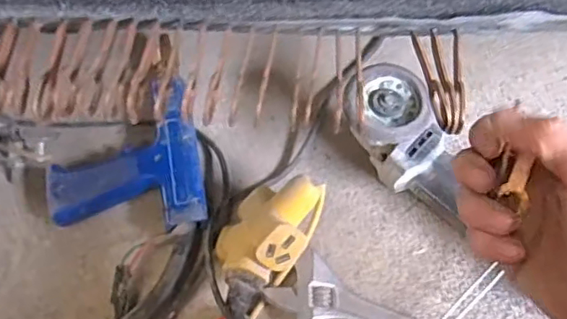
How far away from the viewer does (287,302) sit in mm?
544

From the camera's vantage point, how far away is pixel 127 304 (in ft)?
1.826

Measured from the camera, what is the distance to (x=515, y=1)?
0.858 ft

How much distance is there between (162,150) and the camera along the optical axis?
0.595 meters

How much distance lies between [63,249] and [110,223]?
5.1cm

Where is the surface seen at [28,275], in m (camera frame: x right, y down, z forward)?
(-0.253, 0.116, 0.589)

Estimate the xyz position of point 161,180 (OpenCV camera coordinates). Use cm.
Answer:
(-12.1, 2.2, 58.7)

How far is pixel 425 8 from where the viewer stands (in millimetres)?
267

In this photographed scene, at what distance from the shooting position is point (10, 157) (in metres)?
0.625

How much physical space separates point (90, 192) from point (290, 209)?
205mm

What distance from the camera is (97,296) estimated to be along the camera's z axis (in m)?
0.579

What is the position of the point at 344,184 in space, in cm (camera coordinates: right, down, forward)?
(6.7, 2.7, 62.2)

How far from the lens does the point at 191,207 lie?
575 millimetres

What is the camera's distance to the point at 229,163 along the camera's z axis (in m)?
0.643
